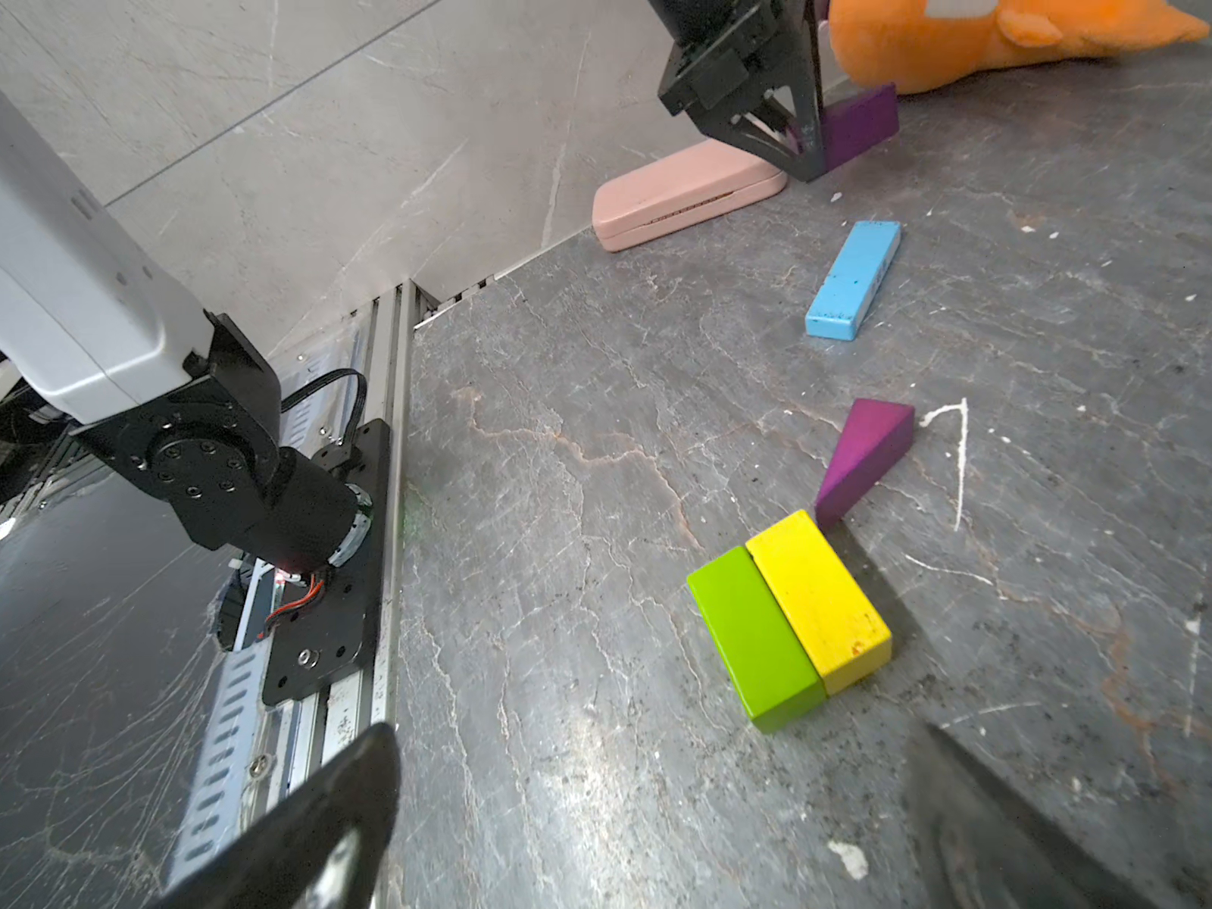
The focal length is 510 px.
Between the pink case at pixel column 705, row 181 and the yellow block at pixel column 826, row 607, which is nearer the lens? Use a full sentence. Between the yellow block at pixel column 826, row 607 and the pink case at pixel column 705, row 181, the one that comes first in depth is the yellow block.
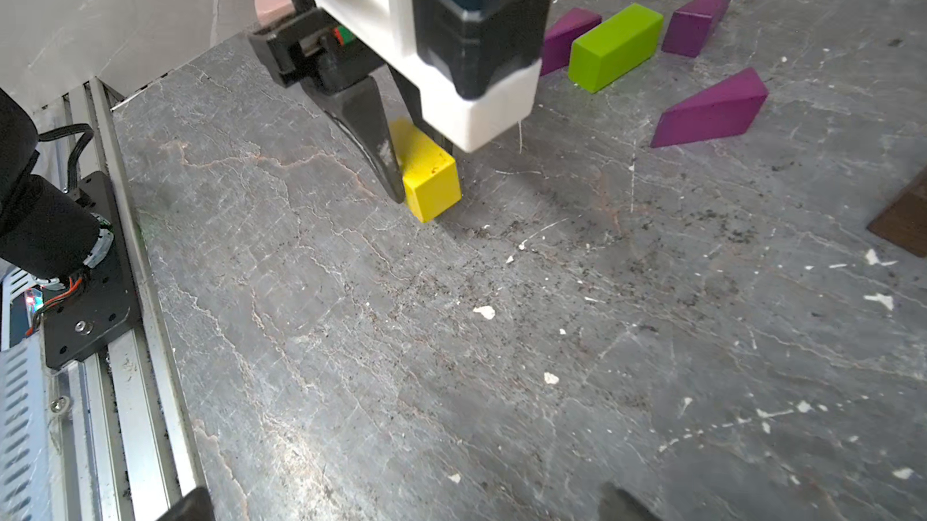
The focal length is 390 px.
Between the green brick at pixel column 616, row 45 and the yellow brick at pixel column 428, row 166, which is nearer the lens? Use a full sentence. Between the yellow brick at pixel column 428, row 166 and the green brick at pixel column 616, row 45, the one that comes first in depth is the yellow brick.
